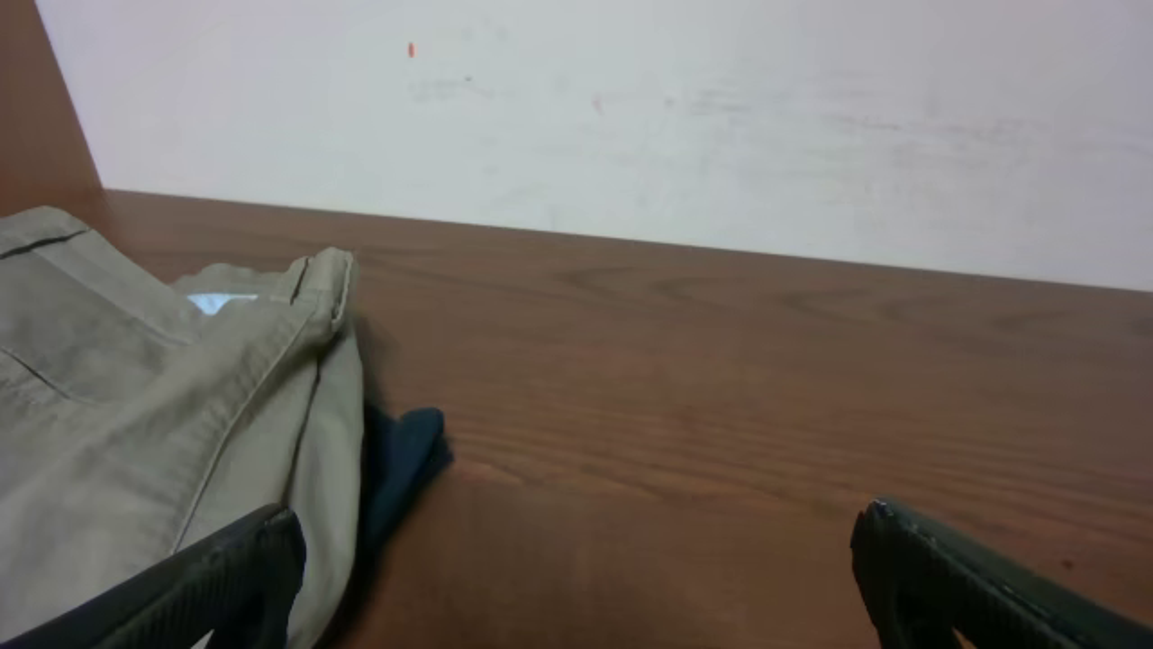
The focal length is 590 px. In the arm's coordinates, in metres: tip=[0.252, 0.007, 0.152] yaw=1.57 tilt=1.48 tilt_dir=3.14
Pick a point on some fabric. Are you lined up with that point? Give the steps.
Fabric: at (182, 417)
Where the gripper would land if lowered straight down: below the picture
Gap right in the picture ≈ -0.142 m
Gap up in the picture ≈ 0.102 m
Picture right, in the arm's axes = (cos(yaw), sin(yaw)) = (cos(1.57), sin(1.57)) = (0.001, 1.000)
Picture up, in the arm's axes = (-sin(yaw), cos(yaw)) = (-1.000, 0.001)
Move = gap right × picture right + gap up × picture up = -0.142 × (0.001, 1.000) + 0.102 × (-1.000, 0.001) = (-0.102, -0.142) m
Target = tip + move = (0.252, 0.007) + (-0.102, -0.142) = (0.150, -0.135) m
Length of the move = √((-0.102)² + (-0.142)²) = 0.175 m
Lined up (within 0.02 m)? 0.175 ≥ 0.02, so no
